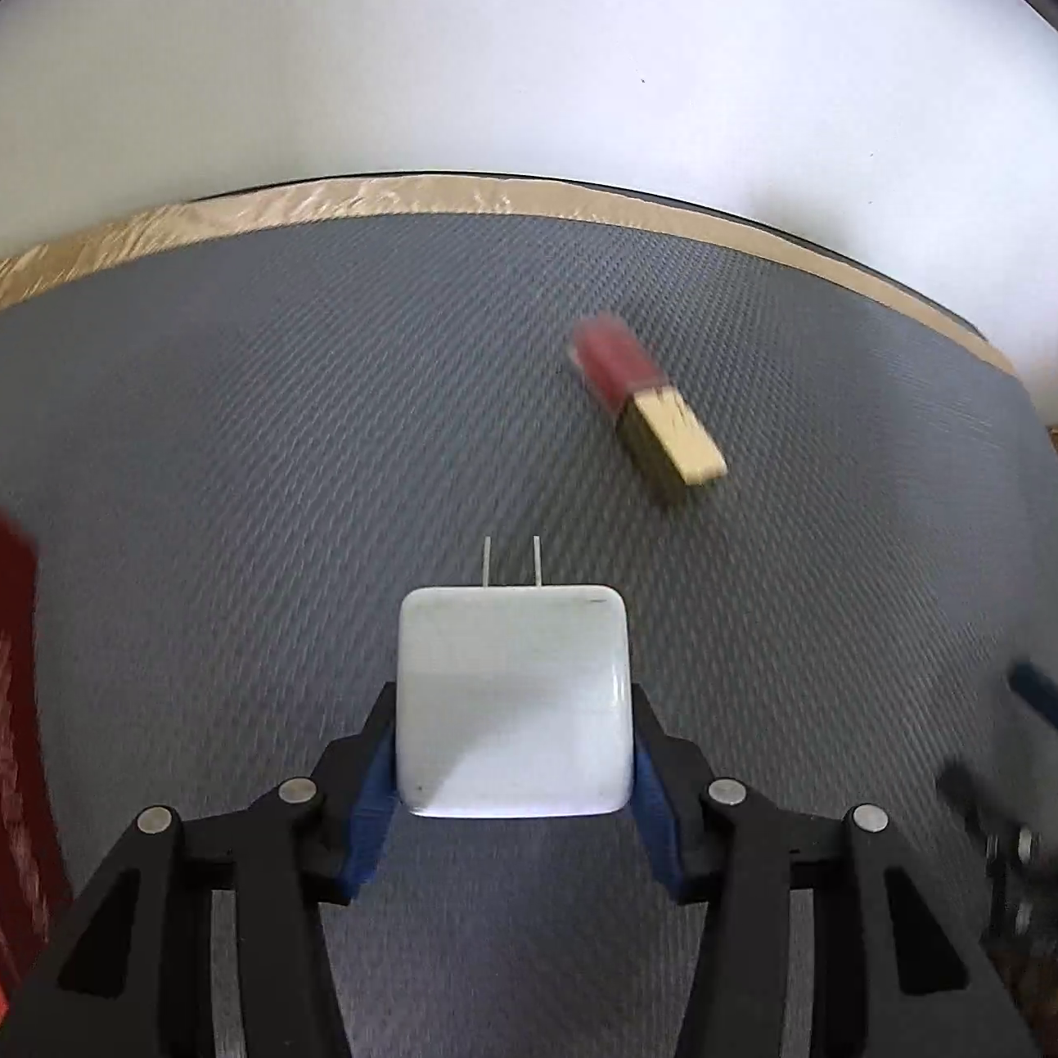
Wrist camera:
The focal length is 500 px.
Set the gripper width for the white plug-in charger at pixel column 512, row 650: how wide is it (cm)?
Just about 4.6 centimeters.
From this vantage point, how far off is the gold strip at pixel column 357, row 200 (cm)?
The depth is 23.2 centimeters.
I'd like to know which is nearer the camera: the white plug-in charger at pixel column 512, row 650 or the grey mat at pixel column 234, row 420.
Going with the white plug-in charger.
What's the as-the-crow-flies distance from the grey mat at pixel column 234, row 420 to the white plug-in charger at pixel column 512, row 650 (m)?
~0.138 meters
